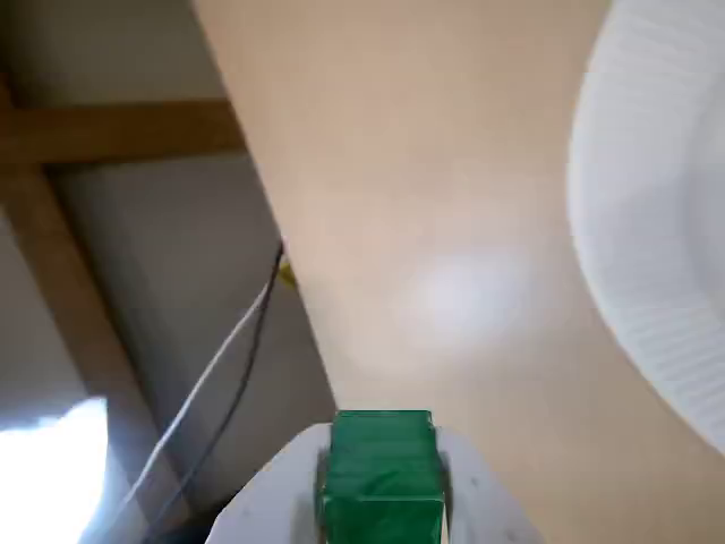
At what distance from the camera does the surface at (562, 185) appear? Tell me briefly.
I'd estimate 15.4 cm.

